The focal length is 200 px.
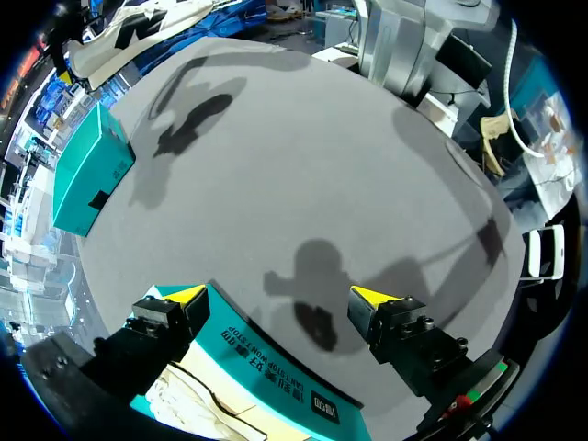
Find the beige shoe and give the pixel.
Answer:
(194,396)

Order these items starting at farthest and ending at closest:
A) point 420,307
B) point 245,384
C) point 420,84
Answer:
point 420,84 → point 245,384 → point 420,307

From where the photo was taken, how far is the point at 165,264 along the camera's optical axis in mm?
311

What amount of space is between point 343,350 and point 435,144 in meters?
0.48

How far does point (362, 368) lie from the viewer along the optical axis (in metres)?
0.24

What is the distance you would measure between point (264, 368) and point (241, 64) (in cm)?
74.2

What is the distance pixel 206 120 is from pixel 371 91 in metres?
0.42

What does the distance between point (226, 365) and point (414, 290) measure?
0.30 metres

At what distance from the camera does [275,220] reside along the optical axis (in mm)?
318

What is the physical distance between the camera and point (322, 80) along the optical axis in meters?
0.41

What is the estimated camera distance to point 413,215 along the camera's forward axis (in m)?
0.30

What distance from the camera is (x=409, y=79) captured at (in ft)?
1.73

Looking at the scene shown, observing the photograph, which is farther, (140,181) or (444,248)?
(140,181)

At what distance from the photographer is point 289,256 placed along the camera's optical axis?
301 mm

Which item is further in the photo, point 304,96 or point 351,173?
point 304,96

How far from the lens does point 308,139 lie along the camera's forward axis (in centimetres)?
35.7

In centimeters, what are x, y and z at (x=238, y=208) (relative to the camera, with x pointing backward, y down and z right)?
(-32.9, -2.1, -8.6)

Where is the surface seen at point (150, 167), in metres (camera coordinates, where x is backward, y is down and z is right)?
(-0.376, -0.128, -0.337)
